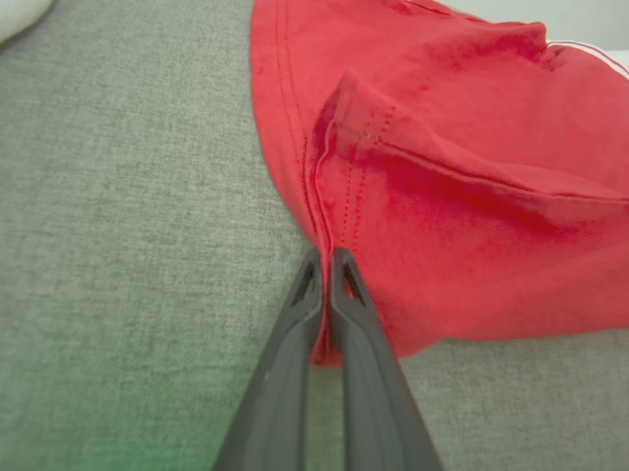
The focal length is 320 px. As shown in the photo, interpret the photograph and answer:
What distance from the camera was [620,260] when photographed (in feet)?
0.431

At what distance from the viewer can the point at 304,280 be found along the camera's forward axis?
0.089 meters

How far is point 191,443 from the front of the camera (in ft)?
0.258

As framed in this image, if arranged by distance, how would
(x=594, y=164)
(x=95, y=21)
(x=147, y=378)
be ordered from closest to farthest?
(x=147, y=378), (x=95, y=21), (x=594, y=164)

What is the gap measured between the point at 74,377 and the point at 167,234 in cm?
4.2

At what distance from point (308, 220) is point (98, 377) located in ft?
0.230

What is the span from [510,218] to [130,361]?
140 millimetres

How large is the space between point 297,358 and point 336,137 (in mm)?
80

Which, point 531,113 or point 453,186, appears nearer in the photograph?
point 453,186

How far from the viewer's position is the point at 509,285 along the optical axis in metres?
0.116

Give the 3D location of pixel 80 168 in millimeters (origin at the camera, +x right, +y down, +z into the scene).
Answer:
(-72, -21, 98)

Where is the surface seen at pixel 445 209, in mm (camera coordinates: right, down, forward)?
(51, -10, 124)

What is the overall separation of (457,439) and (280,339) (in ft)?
0.220

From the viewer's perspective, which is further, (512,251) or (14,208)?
(512,251)

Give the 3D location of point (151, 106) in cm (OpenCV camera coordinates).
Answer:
(-5.9, -4.7, 11.5)

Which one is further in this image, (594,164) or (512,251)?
(594,164)

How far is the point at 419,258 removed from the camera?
4.50 inches

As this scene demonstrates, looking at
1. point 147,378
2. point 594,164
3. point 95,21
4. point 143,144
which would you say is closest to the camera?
point 147,378

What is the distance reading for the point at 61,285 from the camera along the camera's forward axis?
85 millimetres

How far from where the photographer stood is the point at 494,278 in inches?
4.63

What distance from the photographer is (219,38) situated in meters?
0.142

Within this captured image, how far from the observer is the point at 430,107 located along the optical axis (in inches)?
6.21
